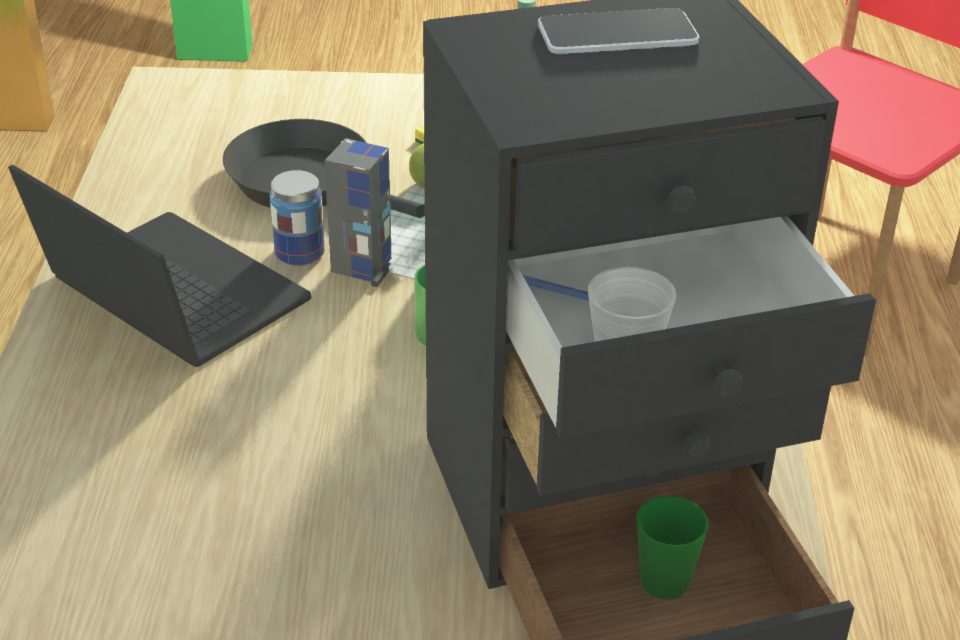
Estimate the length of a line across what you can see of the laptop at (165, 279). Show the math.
True span ≈ 38.4 cm
Edges: (20, 196), (256, 331)
Apparent span = √((256 − 20)² + (331 − 196)²) = 272 px
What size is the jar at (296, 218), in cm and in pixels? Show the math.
True span ≈ 14.3 cm
Edges: (294, 170), (299, 265)
Apparent span = √((299 − 294)² + (265 − 170)²) = 95 px
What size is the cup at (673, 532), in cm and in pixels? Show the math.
True span ≈ 11.6 cm
Edges: (673, 496), (673, 598)
Apparent span = 598 − 496 = 102 px
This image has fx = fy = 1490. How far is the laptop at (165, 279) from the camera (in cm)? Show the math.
Depth = focal length × true span / apparent span = 1490 × 38.4 / 272 = 210.4 cm
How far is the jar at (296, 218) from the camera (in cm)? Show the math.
Depth = focal length × true span / apparent span = 1490 × 14.3 / 95 = 224.3 cm
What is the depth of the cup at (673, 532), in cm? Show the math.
Depth = focal length × true span / apparent span = 1490 × 11.6 / 102 = 169.5 cm
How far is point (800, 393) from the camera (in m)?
1.538
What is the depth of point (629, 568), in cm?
175.3
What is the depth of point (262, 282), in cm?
220.3
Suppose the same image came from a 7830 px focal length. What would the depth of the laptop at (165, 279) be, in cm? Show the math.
Depth = focal length × true span / apparent span = 7830 × 38.4 / 272 = 1105.4 cm
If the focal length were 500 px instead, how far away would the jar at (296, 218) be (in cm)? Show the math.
Depth = focal length × true span / apparent span = 500 × 14.3 / 95 = 75.3 cm
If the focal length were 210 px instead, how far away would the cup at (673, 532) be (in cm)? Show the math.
Depth = focal length × true span / apparent span = 210 × 11.6 / 102 = 23.9 cm
